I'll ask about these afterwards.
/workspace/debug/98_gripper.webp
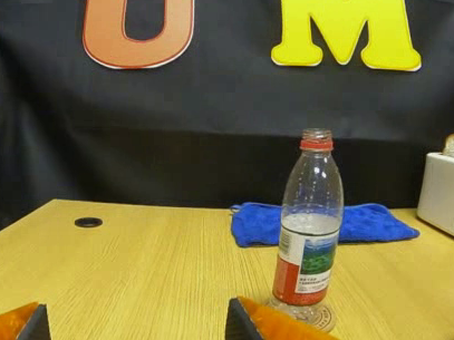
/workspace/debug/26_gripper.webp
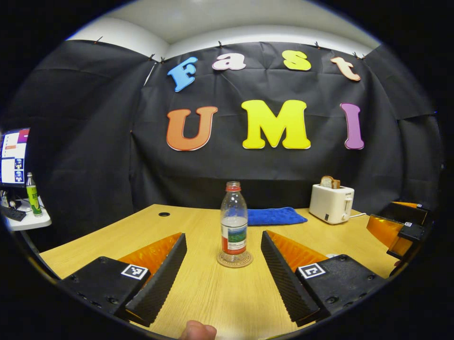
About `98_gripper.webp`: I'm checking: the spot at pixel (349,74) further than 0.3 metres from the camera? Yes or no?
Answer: Yes.
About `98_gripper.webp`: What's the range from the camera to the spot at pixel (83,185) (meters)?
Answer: ~0.765 metres.
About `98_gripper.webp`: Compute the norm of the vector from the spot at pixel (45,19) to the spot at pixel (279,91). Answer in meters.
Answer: ~0.574 metres.
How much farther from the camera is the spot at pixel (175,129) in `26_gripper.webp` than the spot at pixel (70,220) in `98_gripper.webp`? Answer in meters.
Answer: 0.152 metres.
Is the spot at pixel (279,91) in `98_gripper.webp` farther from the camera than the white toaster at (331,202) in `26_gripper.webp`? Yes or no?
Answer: Yes.
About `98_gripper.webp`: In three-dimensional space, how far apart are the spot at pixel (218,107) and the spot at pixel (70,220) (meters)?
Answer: ~0.378 metres.
